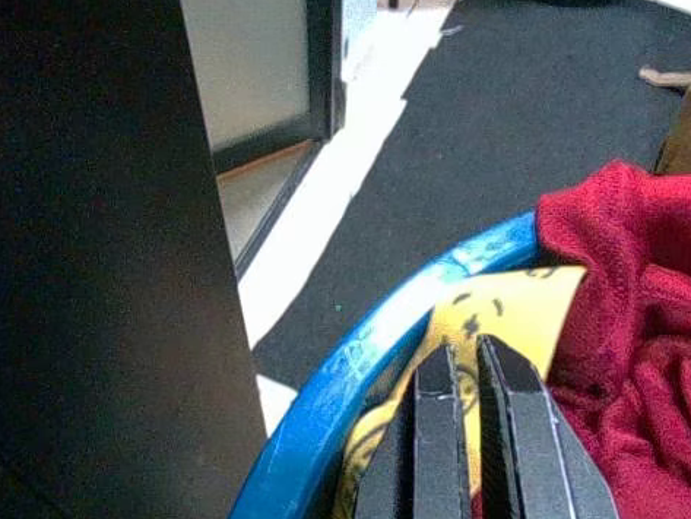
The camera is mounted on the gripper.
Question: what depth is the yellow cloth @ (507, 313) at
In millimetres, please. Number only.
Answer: 142

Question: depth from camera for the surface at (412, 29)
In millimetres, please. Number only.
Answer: 1325

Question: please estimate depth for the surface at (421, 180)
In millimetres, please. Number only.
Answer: 993

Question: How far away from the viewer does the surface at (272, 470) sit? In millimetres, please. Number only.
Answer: 138

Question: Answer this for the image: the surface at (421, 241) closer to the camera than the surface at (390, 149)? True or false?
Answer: true

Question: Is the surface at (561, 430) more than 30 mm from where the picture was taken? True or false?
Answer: true

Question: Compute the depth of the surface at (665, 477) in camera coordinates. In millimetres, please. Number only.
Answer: 153

